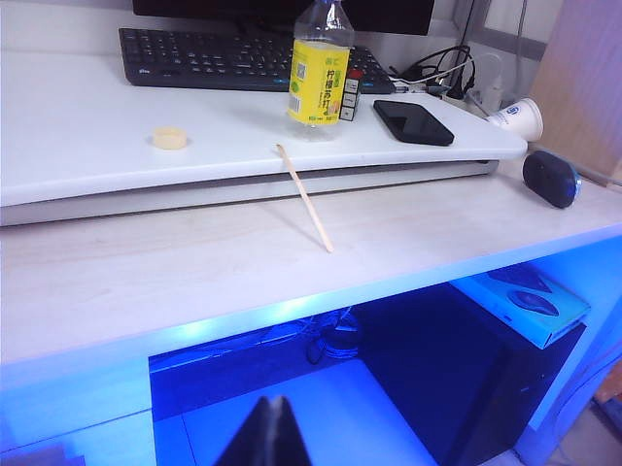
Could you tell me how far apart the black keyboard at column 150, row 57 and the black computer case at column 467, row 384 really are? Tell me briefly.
84.4 centimetres
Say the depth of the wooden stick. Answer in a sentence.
It's roughly 49.8 centimetres from the lens.
